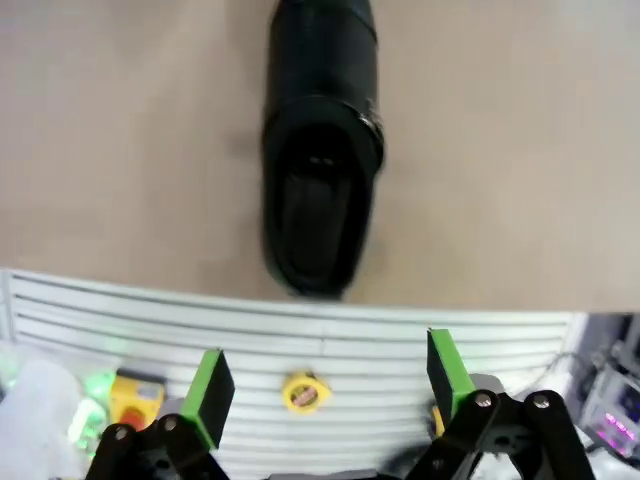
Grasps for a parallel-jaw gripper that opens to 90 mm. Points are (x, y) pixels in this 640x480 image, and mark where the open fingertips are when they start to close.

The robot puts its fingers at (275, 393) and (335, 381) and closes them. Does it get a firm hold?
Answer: Yes

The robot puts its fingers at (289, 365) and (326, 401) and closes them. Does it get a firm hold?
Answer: Yes

